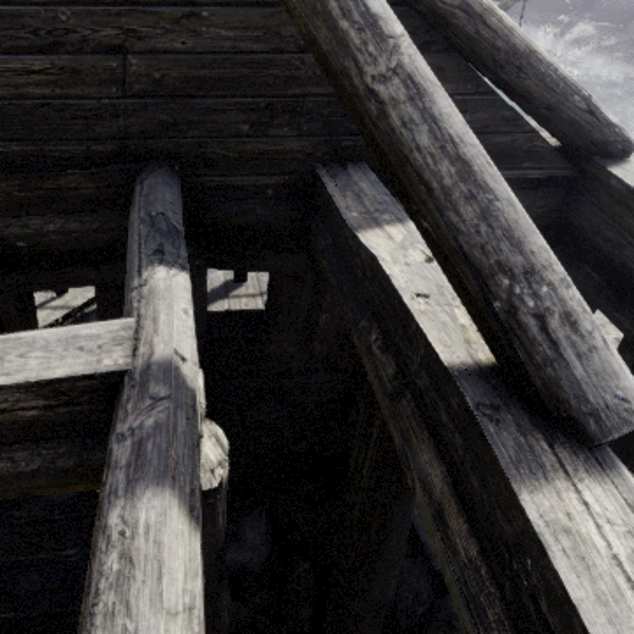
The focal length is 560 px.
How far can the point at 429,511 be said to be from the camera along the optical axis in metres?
2.92

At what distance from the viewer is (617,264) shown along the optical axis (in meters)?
5.32

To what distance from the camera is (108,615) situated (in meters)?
1.76

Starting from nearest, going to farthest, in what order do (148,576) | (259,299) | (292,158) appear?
1. (148,576)
2. (292,158)
3. (259,299)

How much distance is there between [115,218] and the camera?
15.3 ft

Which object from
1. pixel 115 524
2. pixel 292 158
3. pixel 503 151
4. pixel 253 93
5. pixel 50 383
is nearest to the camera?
pixel 115 524

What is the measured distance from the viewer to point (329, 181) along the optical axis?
15.1 ft

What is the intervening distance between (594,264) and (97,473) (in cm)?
488

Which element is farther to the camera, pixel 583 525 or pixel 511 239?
pixel 511 239

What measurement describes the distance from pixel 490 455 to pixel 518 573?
0.41 meters

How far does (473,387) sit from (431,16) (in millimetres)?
3085

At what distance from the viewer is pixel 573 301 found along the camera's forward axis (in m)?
2.55

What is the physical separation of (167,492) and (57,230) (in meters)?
3.33

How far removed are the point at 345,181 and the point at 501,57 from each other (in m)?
1.62

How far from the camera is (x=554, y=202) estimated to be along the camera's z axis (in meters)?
5.83

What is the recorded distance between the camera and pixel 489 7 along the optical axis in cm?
435

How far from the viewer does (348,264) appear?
4.16m

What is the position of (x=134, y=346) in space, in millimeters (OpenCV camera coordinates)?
(-889, 141, 2670)

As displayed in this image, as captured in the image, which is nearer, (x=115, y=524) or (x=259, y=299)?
(x=115, y=524)

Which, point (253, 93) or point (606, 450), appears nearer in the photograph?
point (606, 450)

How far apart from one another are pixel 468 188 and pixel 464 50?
2.69 m

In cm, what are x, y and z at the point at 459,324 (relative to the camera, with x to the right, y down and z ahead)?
(72, 1, 316)

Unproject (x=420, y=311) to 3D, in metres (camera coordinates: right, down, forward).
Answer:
(0.54, -0.05, 3.20)
